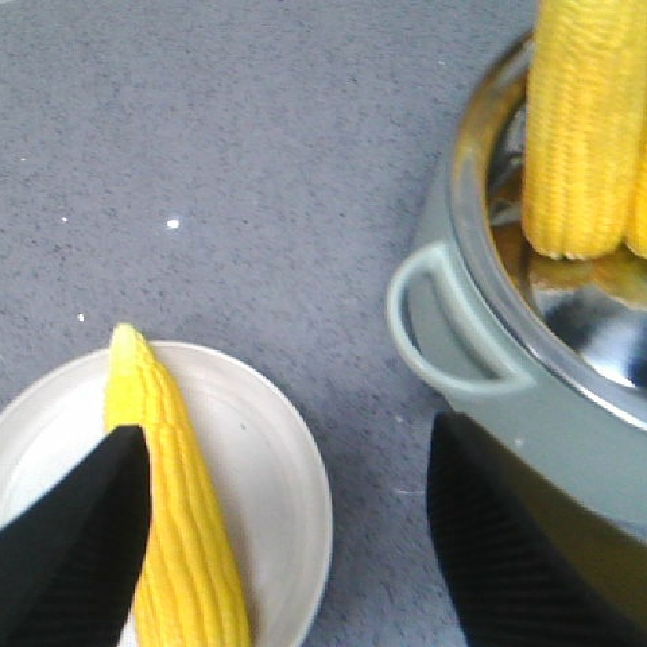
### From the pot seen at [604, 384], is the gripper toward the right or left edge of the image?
Left.

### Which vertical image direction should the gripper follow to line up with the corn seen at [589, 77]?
Up.

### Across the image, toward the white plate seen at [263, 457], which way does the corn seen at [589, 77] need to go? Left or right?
Left.

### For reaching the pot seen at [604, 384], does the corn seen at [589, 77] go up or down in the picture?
Down.

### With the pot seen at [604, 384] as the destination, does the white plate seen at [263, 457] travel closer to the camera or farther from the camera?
Closer.

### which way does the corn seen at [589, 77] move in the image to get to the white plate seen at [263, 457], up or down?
Down.

